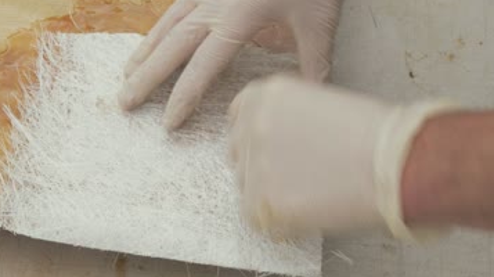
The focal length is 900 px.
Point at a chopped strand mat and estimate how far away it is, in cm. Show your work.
Location: (133, 166)
Endpoints: (11, 114), (318, 252)
Span in the image = √((318 - 11)² + (252 - 114)²) = 337 px
Physical span ≈ 26.9 cm
Depth = focal length × physical span / span in the image = 900 × 26.9 / 337 = 71.8 cm
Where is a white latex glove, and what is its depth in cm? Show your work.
Location: (321, 157)
Endpoints: (233, 143), (401, 168)
Span in the image = √((401 - 233)² + (168 - 143)²) = 170 px
Physical span ≈ 11.3 cm
Depth = focal length × physical span / span in the image = 900 × 11.3 / 170 = 59.8 cm
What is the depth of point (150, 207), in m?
0.710
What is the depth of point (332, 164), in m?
0.587
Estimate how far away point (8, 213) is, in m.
0.707
